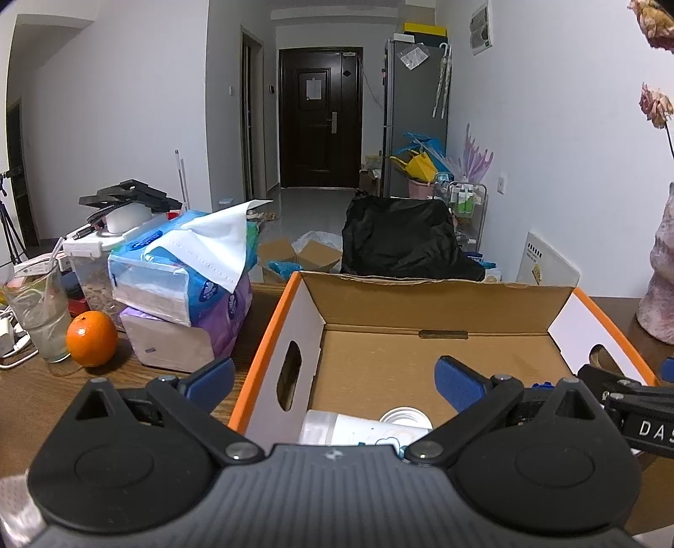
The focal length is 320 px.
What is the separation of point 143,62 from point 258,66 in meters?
1.692

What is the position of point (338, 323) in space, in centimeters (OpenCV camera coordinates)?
(0.3, 4.7, 34.3)

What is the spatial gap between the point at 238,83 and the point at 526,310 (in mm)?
3333

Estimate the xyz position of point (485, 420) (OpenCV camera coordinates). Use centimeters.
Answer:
(3.9, 3.6, 7.0)

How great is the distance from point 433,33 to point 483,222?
6.356 ft

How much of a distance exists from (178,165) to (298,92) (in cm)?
247.2

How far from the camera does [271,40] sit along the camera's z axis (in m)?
3.309

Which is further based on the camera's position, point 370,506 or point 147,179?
point 147,179

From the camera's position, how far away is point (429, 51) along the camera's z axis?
6.989 ft

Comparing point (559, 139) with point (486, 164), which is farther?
point (486, 164)

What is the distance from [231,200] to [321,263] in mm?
1541

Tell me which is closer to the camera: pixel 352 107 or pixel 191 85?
pixel 191 85

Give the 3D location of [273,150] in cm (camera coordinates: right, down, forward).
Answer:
(-87.7, -184.4, 414.2)

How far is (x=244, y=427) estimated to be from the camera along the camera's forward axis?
0.156 meters

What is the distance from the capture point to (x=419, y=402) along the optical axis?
0.258 meters

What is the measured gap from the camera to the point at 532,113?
1090 millimetres

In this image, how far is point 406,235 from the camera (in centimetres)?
135.6

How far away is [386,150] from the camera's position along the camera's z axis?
8.590 feet

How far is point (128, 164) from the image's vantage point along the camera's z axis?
87.66 inches

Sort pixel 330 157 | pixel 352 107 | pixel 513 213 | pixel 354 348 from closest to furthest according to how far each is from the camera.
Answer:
pixel 354 348 → pixel 513 213 → pixel 352 107 → pixel 330 157

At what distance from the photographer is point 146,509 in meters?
0.036

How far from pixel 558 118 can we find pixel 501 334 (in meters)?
1.149

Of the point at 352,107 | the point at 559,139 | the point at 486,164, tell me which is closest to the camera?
the point at 559,139
